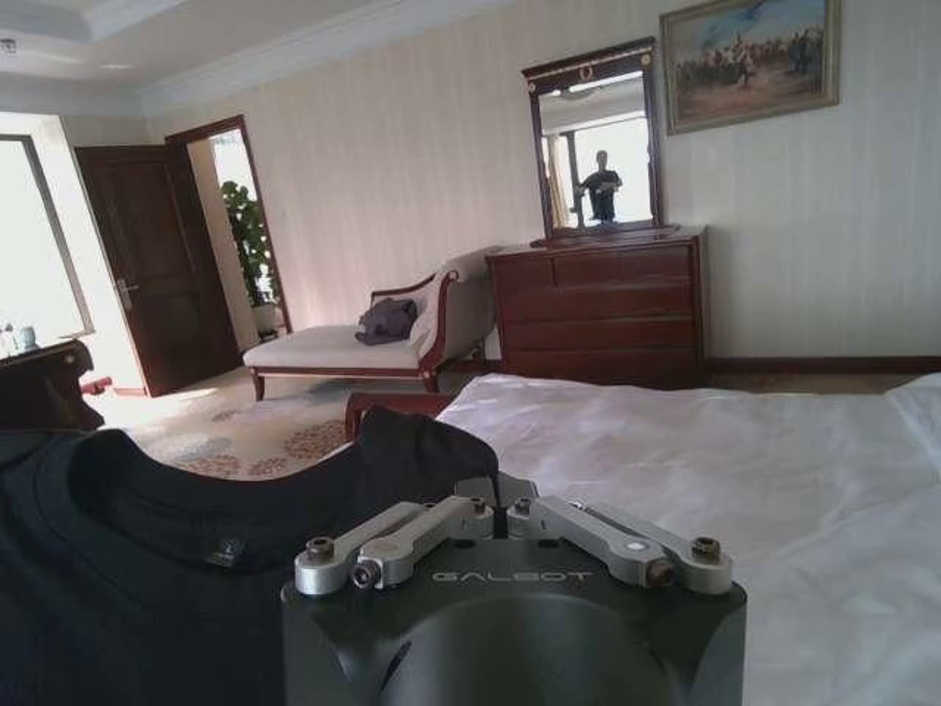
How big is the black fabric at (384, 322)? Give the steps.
Real size ≈ 36.9 cm
Edge pixels: (359, 322), (413, 322)
Apparent size = 413 - 359 = 54 px
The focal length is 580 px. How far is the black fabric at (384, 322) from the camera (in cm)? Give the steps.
Distance from the camera = focal length * real size / apparent size = 580 * 36.9 / 54 = 396.3 cm
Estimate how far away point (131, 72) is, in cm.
414.4
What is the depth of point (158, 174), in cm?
465.9
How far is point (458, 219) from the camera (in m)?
3.88
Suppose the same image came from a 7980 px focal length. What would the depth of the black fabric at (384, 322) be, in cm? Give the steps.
Distance from the camera = focal length * real size / apparent size = 7980 * 36.9 / 54 = 5453.0 cm
